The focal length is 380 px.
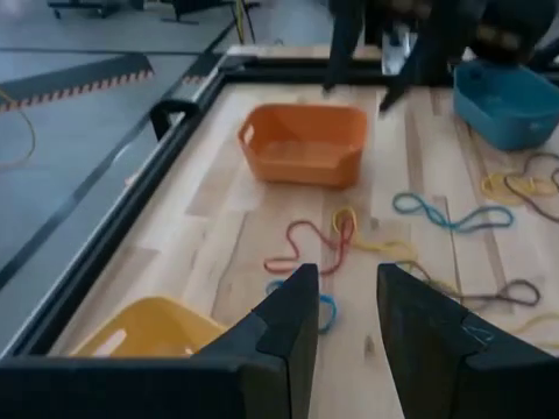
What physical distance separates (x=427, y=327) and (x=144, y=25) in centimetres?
428.1

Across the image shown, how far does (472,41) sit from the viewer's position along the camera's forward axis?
25.8 cm

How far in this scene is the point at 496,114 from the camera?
1.772ft

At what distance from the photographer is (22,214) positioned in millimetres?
1866

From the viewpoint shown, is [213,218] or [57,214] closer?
[213,218]

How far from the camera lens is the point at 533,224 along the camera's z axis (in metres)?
0.383

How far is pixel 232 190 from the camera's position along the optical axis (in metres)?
0.479

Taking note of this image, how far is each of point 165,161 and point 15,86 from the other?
3125 mm

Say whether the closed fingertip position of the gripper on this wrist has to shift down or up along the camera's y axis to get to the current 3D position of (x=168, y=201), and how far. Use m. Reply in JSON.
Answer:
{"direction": "up", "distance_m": 0.029}

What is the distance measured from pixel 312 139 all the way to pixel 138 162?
5.762 ft

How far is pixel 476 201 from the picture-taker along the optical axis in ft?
1.371

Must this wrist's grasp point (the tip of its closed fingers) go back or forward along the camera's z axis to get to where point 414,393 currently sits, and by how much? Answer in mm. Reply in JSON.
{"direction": "back", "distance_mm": 33}

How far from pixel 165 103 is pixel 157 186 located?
16.3 centimetres

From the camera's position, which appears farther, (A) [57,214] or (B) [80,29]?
(B) [80,29]

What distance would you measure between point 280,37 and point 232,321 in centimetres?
314.6

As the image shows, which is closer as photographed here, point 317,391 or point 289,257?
point 317,391

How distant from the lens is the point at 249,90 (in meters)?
0.670

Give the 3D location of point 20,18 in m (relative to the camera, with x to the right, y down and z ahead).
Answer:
(-2.652, -1.971, 4.130)

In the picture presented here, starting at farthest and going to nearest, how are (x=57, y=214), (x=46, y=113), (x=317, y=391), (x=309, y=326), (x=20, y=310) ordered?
1. (x=46, y=113)
2. (x=57, y=214)
3. (x=20, y=310)
4. (x=317, y=391)
5. (x=309, y=326)

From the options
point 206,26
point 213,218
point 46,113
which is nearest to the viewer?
point 213,218

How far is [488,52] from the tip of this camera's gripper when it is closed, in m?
0.239

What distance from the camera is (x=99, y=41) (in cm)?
350.1

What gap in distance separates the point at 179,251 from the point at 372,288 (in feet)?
0.676

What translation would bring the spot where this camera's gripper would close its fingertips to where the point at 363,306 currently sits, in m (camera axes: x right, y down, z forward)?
(0.057, 0.069, 0.231)

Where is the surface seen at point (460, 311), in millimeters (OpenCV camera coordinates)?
(36, 20, 72)

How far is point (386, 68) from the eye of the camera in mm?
643

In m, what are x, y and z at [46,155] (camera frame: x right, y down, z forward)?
(-1.304, -0.303, 2.234)
